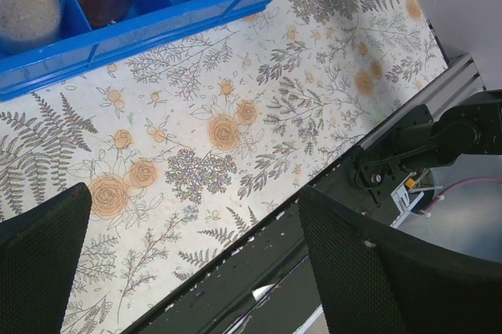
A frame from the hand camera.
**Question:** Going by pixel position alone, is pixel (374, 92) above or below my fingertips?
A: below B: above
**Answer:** B

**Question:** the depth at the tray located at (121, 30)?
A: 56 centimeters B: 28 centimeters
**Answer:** B

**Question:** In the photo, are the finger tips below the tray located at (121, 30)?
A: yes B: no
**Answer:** A

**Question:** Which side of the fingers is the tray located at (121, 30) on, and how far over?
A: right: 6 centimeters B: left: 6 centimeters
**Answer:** B

